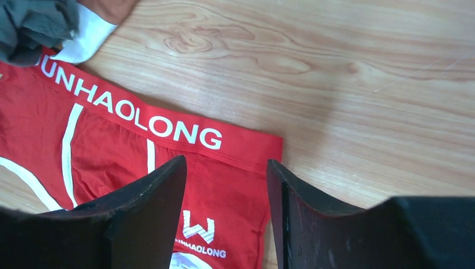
The straight-line distance between the gripper tips and the brown garment at (112, 10) is 6.9 inches.
Taken left-right from the claw, the grey garment at (38, 22) is located 6.1 inches to the left.
Along the tool axis, the grey garment at (38, 22) sits beyond the tool tip by 4.4 inches.
